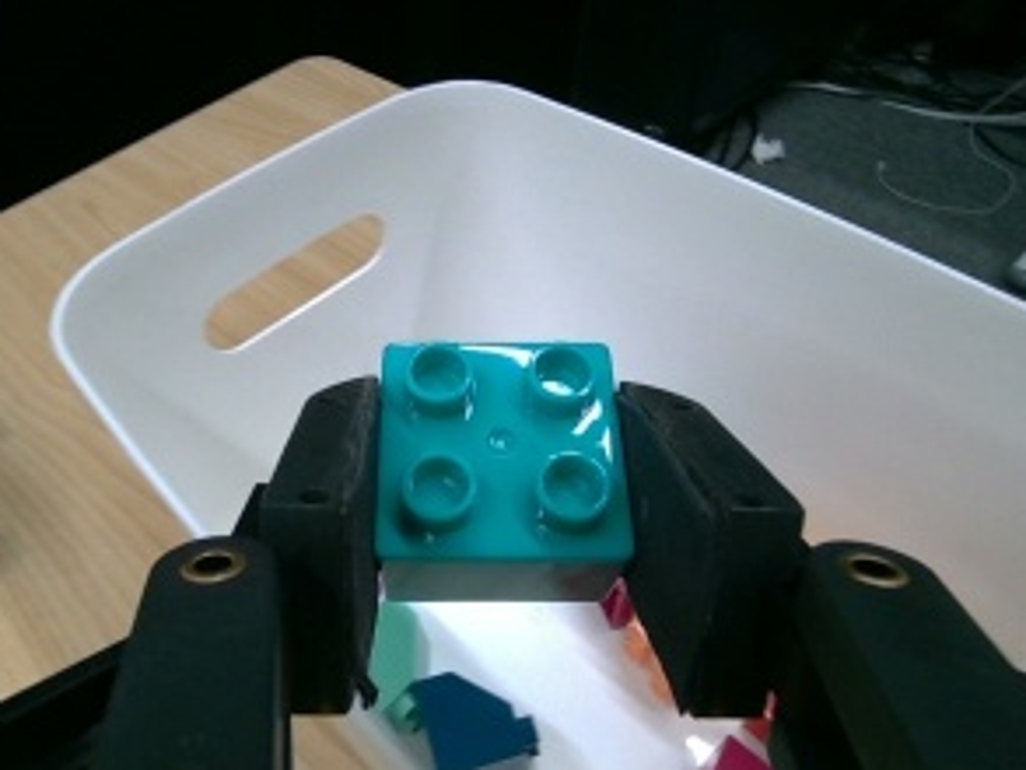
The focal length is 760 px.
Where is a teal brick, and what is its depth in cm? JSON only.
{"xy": [502, 481], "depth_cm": 9.8}
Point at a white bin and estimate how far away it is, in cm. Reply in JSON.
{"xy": [964, 432], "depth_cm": 21.2}
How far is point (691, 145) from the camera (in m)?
1.567
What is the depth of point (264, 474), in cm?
32.0
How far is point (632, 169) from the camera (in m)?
0.251
